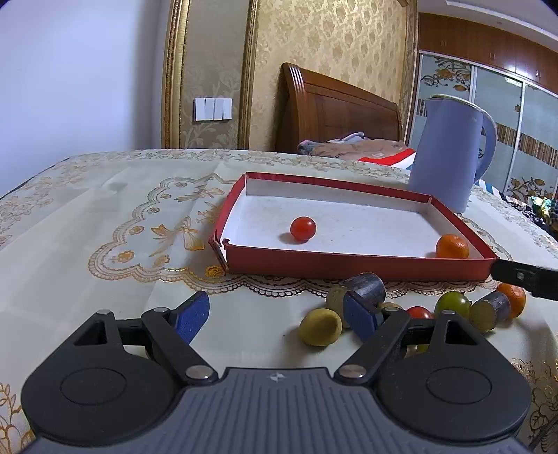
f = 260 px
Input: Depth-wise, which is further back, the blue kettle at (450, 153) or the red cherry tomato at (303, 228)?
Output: The blue kettle
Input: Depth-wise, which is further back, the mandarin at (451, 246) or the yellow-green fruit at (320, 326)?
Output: The mandarin
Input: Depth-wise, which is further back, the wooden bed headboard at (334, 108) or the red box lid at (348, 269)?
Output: The wooden bed headboard
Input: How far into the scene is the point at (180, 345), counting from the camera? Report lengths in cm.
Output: About 7.1 cm
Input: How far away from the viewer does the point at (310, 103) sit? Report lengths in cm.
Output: About 124.1 cm
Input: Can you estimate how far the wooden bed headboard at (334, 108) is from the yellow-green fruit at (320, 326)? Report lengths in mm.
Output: About 1531 mm
